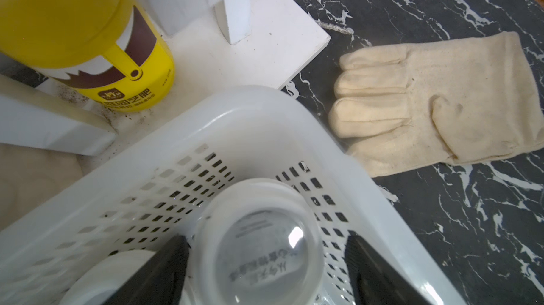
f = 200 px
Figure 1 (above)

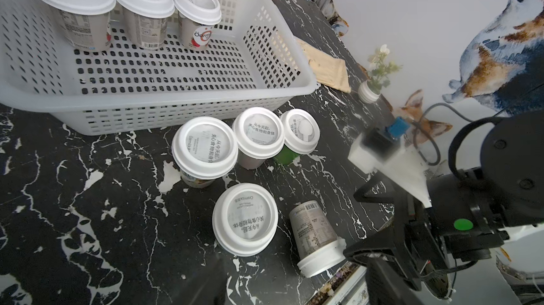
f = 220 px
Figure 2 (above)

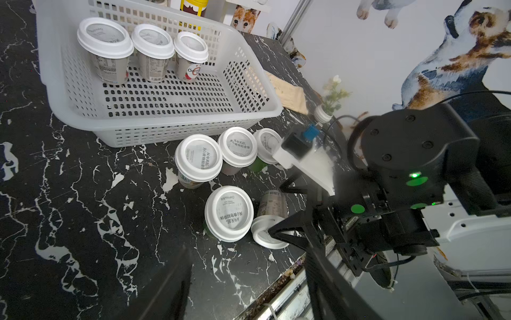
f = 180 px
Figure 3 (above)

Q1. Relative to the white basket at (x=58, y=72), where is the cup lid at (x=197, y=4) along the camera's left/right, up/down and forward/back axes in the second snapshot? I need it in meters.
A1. right: 0.118m, up: 0.137m, forward: 0.098m

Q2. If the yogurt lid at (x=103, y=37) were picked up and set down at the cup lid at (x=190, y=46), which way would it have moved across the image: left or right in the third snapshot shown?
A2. right

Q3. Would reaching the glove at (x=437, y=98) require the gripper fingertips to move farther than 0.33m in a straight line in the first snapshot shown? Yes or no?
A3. no

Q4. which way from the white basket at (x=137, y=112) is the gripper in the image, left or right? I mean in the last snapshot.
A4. right

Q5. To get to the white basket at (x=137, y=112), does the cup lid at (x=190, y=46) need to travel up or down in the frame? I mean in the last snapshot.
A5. down

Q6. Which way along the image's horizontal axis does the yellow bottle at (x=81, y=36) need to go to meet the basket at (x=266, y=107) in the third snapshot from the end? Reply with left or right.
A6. right

